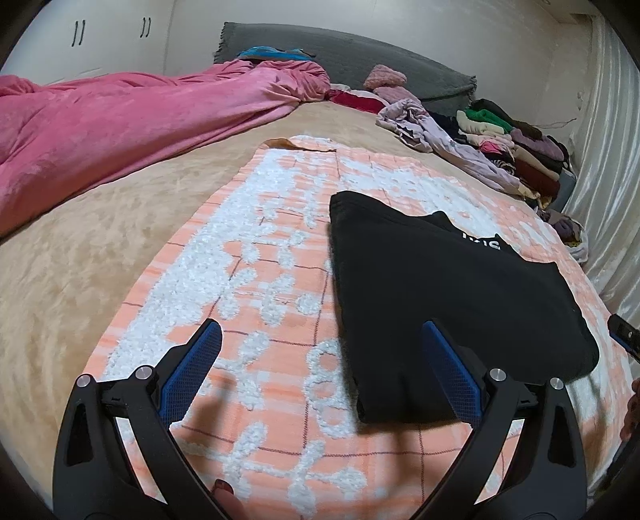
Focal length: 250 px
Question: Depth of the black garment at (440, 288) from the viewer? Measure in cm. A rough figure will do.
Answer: 20 centimeters

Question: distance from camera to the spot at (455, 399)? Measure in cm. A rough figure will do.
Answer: 7 centimeters

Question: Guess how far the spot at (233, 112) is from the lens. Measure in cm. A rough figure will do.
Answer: 49 centimeters

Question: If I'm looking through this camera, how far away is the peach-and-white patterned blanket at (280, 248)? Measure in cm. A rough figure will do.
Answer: 23 centimeters

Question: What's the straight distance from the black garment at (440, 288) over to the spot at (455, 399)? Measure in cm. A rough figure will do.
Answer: 14 centimeters

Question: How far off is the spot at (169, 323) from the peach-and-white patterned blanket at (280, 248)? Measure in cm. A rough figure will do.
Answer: 12 centimeters

